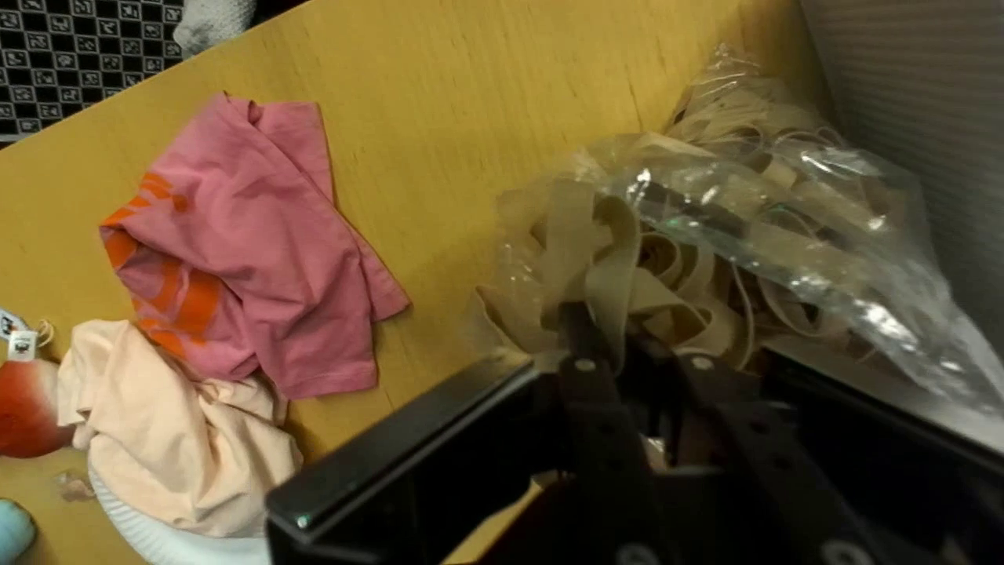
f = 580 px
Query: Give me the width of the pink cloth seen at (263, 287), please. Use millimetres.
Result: Approx. 162 millimetres.
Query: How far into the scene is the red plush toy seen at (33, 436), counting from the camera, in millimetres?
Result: Approx. 472 millimetres.
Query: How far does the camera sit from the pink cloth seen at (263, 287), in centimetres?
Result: Approx. 37.4 centimetres.
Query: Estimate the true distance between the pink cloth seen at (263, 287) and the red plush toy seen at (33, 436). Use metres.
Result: Approx. 0.277 metres.
